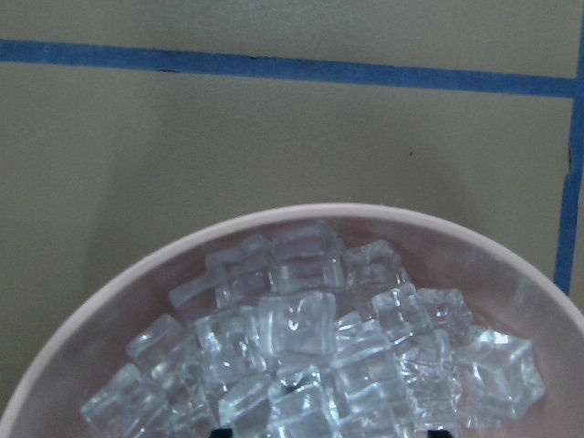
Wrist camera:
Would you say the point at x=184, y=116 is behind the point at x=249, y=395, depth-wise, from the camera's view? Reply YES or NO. YES
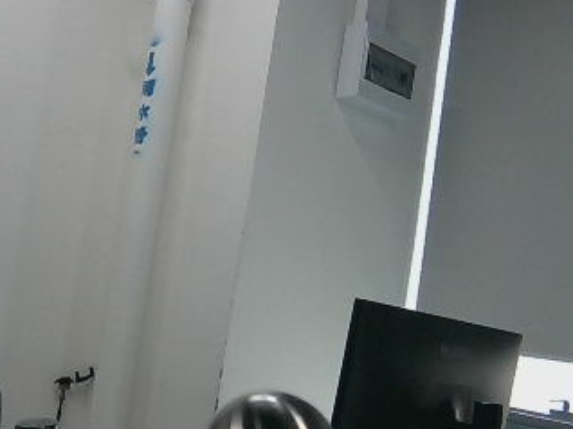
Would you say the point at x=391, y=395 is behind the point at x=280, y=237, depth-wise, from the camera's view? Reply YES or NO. NO
